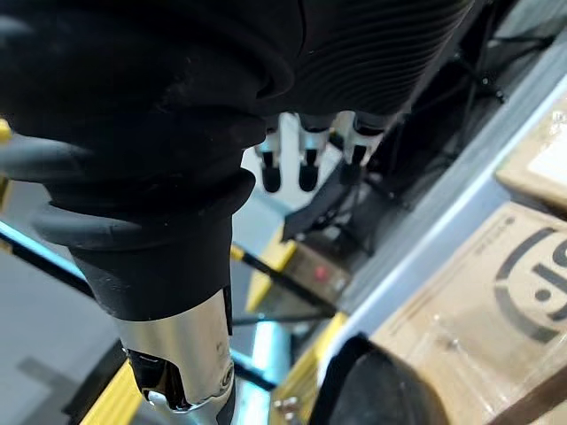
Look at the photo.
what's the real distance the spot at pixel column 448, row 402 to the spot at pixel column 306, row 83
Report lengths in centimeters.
About 28.2 cm apart.

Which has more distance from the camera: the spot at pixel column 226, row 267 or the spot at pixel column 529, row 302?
Looks like the spot at pixel column 529, row 302.

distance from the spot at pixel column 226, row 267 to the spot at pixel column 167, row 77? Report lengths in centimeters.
Estimated: 4.9 cm.

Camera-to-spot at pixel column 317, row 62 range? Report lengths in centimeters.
I'd say 6.4 cm.

